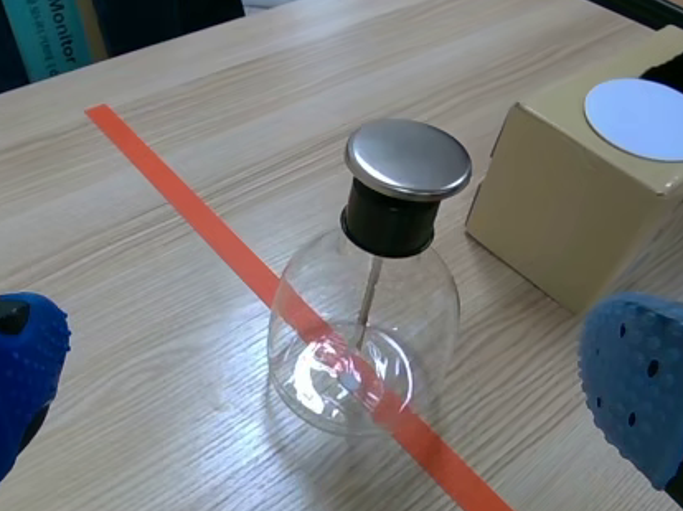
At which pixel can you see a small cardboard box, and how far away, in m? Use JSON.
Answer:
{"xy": [566, 201], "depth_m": 0.387}

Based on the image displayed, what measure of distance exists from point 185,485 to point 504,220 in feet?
0.83

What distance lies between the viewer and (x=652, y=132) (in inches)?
14.64

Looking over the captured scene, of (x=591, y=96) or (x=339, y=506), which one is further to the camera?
(x=591, y=96)

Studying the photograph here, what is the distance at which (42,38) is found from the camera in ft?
1.90

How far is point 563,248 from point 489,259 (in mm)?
53

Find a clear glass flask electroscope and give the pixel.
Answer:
[368,318]

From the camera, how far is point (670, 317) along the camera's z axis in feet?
0.29

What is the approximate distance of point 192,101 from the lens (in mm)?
530

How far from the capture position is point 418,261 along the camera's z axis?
289mm

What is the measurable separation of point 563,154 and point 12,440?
342 mm

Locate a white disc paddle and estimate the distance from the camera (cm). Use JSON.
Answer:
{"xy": [660, 122], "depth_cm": 37.7}

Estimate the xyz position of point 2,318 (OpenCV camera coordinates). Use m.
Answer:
(-0.049, 0.009, 0.088)

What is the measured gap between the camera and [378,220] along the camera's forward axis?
264mm

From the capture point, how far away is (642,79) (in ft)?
1.35

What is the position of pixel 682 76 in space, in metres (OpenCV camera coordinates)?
(0.201, -0.106, 0.412)

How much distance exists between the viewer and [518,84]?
1.955 ft

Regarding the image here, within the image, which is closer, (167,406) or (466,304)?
(167,406)

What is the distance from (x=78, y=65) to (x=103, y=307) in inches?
13.24

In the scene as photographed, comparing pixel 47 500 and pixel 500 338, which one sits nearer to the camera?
pixel 47 500
